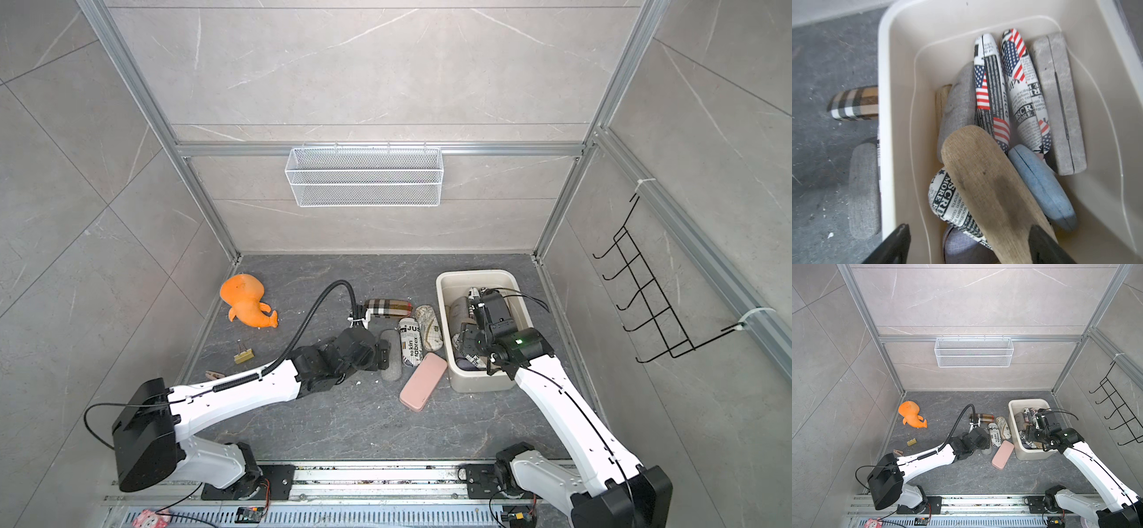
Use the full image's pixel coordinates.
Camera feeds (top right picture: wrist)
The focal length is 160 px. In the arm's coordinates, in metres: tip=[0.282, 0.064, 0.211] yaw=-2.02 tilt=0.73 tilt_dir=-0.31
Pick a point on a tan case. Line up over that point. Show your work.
Tan case: pixel (989, 185)
Going straight down, the gripper lands at: (978, 218)
Error right in the image ≈ 0.010 m
Error up in the image ≈ 0.026 m
Image right, in the arm's axes = (cos(yaw), sin(yaw)) = (cos(-2.02), sin(-2.02)) = (-0.434, -0.901)
Image up, in the arm's axes = (-sin(yaw), cos(yaw)) = (0.901, -0.434)
Move = error right × image right + error up × image up = 0.010 × (-0.434, -0.901) + 0.026 × (0.901, -0.434) = (0.019, -0.020) m
Goal = tip + move = (0.282, 0.064) + (0.019, -0.020) = (0.301, 0.044) m
Length of the move = √(0.019² + (-0.020)²) = 0.028 m
Lined up already (within 0.02 m)? 0.028 ≥ 0.02, so no
